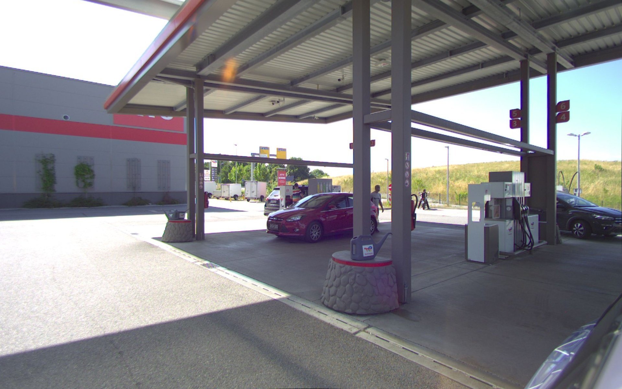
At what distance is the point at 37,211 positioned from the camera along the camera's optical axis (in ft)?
65.4

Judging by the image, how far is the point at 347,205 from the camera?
34.7 feet

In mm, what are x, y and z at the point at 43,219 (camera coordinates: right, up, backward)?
(-12733, -1347, -15533)

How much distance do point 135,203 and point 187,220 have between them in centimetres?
1949

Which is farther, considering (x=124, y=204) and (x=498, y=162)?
(x=498, y=162)

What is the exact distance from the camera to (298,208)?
9.73m

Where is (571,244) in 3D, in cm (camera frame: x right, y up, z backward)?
(772, -151, -938)

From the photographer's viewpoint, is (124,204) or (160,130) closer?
(124,204)

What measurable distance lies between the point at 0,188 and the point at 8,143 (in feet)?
9.55

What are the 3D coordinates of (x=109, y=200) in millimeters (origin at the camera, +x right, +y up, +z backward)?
(-15546, -697, -25252)

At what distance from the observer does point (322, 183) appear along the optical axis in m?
13.2

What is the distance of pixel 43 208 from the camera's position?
22.2 meters

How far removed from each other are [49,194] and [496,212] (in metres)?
27.4

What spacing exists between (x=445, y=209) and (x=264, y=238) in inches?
767

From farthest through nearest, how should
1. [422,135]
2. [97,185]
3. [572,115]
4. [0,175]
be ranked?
[97,185], [0,175], [572,115], [422,135]

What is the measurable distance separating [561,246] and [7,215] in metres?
24.8

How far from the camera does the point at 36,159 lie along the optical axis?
2245cm

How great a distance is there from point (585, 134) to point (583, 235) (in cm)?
1389

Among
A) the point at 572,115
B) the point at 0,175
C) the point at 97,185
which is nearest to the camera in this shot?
the point at 572,115

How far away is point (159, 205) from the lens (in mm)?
27000

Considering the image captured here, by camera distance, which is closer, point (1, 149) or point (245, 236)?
point (245, 236)

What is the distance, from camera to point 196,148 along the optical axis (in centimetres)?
967

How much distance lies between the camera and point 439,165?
72.2m
